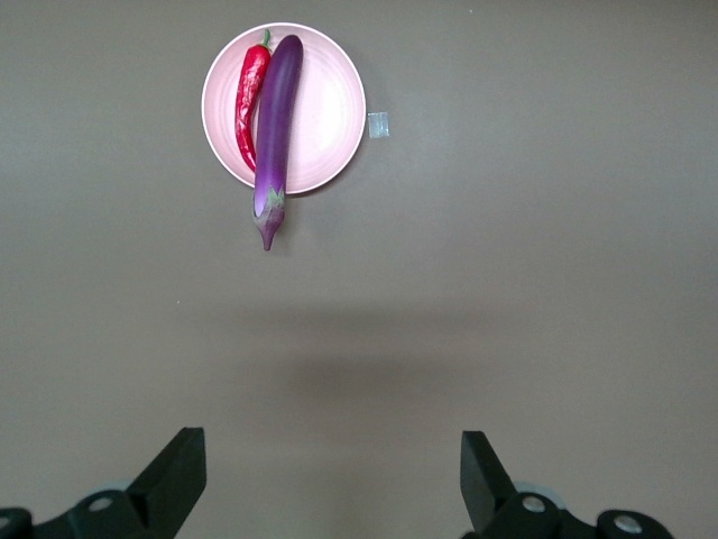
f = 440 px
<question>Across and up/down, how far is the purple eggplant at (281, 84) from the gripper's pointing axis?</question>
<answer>Left by 8.4 centimeters; up by 24.9 centimeters</answer>
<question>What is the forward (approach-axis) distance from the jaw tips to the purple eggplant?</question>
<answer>35.5 centimeters</answer>
